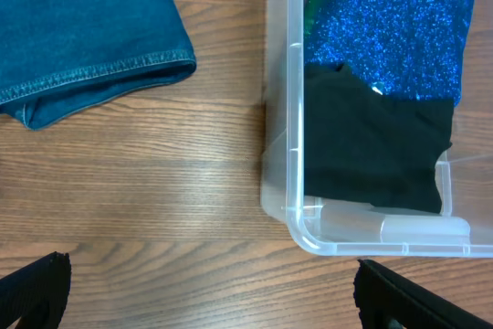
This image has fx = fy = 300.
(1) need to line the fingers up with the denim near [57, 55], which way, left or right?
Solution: left
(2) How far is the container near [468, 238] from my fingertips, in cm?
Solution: 26.8 cm
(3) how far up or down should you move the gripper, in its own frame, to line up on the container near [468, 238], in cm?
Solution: 9.3 cm down
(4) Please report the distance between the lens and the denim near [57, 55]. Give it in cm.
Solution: 27.9 cm
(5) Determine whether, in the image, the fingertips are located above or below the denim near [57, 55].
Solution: below
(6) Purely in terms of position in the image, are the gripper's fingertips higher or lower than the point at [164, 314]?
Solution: higher
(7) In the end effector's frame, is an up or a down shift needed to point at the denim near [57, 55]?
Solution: up
